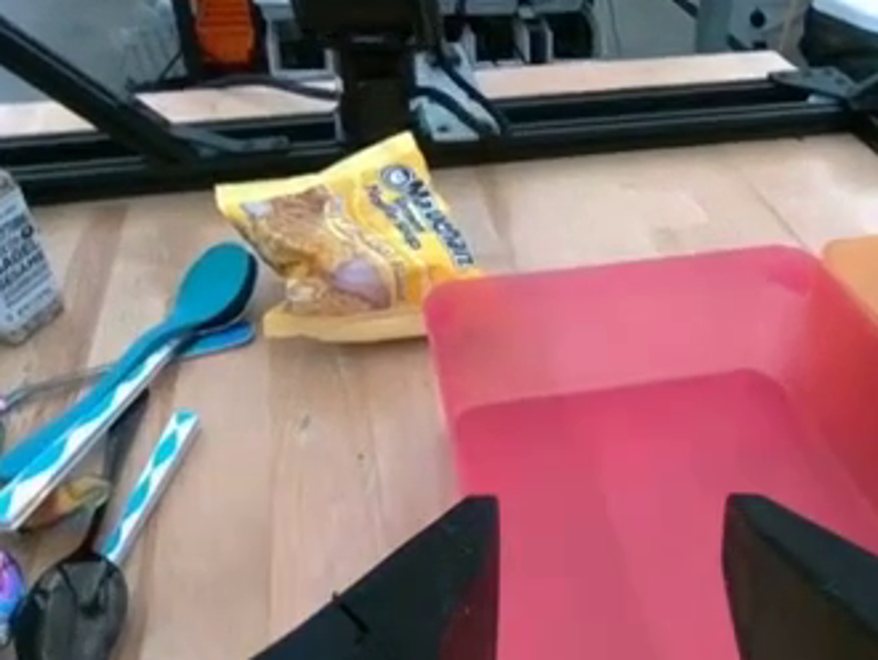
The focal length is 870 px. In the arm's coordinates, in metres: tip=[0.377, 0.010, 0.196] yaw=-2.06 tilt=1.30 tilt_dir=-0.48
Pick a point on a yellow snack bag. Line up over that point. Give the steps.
Yellow snack bag: at (347, 232)
Where the gripper would land: below the picture
Gap right in the picture ~ -0.107 m
Gap up in the picture ~ 0.331 m
Picture right, in the arm's axes = (cos(yaw), sin(yaw)) = (cos(-2.06), sin(-2.06)) = (-0.470, -0.883)
Picture up, in the arm's axes = (-sin(yaw), cos(yaw)) = (0.883, -0.470)
Move = gap right * picture right + gap up * picture up = -0.107 * (-0.470, -0.883) + 0.331 * (0.883, -0.470) = (0.343, -0.061) m
Target = tip + move = (0.377, 0.010) + (0.343, -0.061) = (0.720, -0.051) m
Length of the move = sqrt(0.343**2 + (-0.061)**2) = 0.348 m
Already lined up (within 0.02 m)? 0.348 >= 0.02, so no
